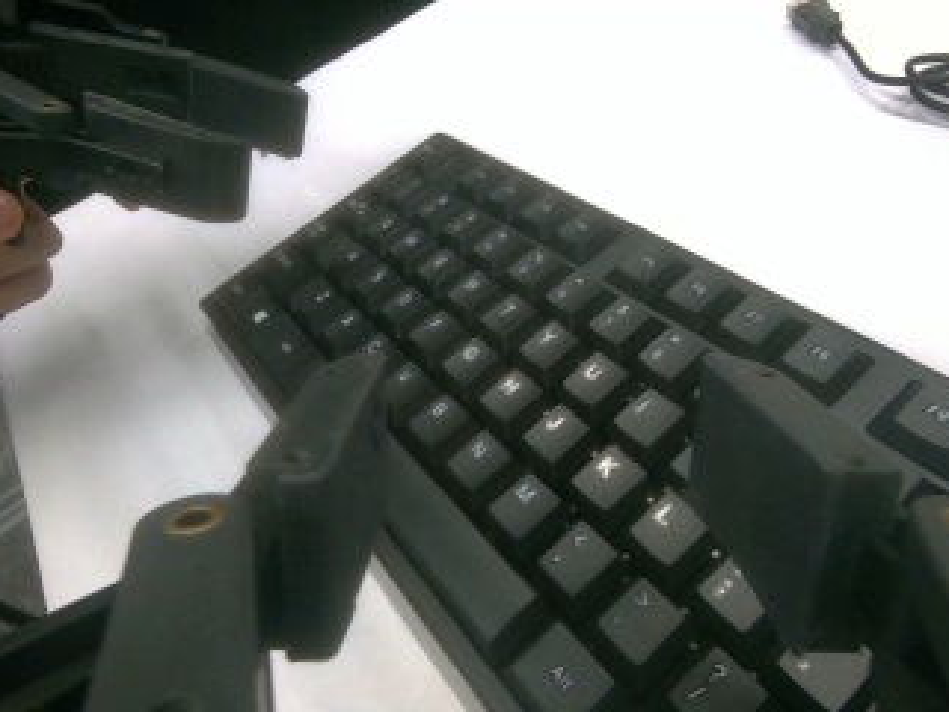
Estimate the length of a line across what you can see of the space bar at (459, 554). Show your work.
Actual size ≈ 1.7 cm
Opposite edges: (428, 581), (483, 536)
Size in pixels = √((483 - 428)² + (581 - 536)²) = 71 px
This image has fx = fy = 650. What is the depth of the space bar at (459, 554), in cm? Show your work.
Distance = focal length × actual size / size in pixels = 650 × 1.7 / 71 = 15.6 cm
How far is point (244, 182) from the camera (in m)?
0.177
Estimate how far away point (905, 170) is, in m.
0.224
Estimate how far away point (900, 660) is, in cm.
6.4
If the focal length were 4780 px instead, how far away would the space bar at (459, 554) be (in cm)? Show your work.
Distance = focal length × actual size / size in pixels = 4780 × 1.7 / 71 = 114.5 cm
